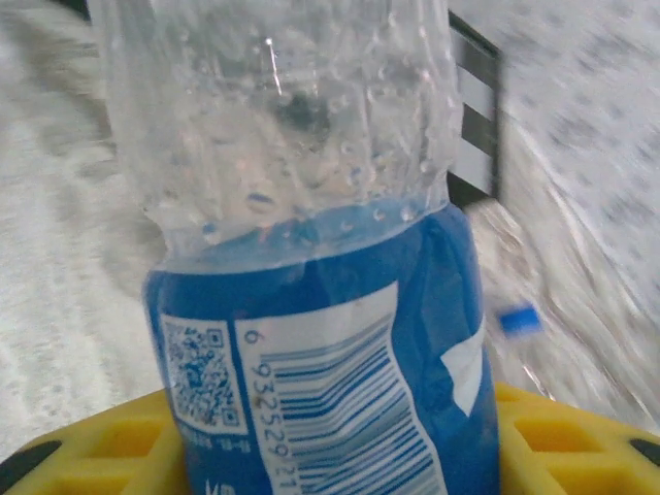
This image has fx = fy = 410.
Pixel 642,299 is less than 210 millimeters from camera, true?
No
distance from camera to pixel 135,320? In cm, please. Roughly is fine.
21 centimeters
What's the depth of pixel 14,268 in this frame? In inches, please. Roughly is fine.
8 inches
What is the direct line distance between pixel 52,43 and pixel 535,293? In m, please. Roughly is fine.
0.43 meters
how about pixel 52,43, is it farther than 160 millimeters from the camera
Yes
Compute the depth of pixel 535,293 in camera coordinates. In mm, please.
394 millimeters
